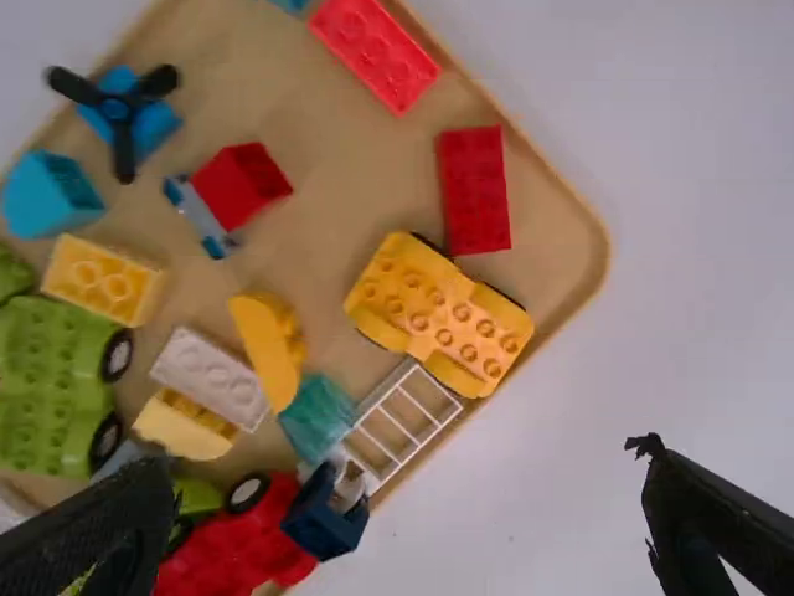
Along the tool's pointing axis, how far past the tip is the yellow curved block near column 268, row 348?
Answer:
Approx. 14.0 centimetres
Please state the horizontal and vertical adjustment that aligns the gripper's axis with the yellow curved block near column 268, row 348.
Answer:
7.1 centimetres to the left; 5.6 centimetres down
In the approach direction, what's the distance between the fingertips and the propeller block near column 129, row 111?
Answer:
Approx. 17.5 centimetres
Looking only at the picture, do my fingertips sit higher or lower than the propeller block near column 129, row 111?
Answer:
Lower
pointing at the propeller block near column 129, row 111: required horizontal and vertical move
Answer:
13.3 centimetres to the left; 5.4 centimetres up
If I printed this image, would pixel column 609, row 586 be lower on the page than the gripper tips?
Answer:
Yes
